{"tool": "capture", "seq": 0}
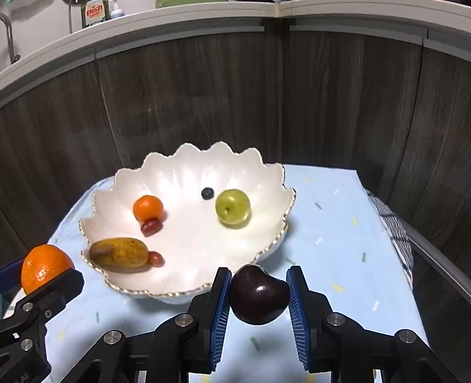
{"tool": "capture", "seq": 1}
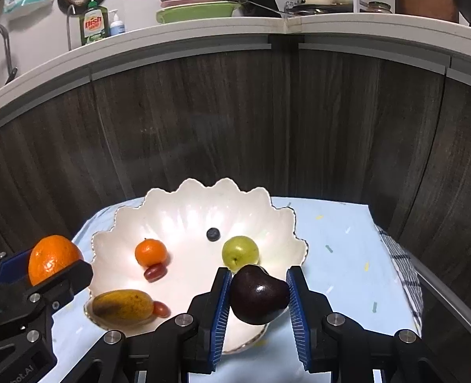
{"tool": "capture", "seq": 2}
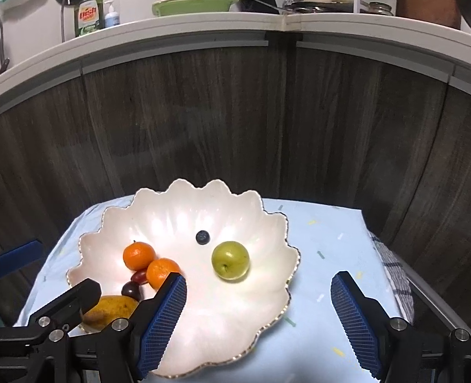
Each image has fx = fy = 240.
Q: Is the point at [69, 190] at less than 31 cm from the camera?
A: No
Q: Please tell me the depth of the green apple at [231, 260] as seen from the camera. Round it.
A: Approx. 28 cm
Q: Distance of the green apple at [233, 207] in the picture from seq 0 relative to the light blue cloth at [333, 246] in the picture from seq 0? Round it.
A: Approx. 14 cm
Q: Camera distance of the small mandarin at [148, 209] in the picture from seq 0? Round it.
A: Approx. 33 cm
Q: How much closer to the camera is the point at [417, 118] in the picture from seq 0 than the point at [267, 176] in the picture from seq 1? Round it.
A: 40 cm
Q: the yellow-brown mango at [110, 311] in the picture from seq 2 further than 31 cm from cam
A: No
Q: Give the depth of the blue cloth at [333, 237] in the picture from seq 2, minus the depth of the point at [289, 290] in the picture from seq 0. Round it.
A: 24 cm
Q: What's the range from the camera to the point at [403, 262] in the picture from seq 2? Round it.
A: Approx. 35 cm
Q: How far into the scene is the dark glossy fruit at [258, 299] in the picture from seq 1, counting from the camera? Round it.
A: Approx. 9 cm
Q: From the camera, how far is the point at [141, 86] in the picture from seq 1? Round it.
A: Approx. 43 cm
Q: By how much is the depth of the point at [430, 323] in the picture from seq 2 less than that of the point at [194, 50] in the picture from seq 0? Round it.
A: 19 cm
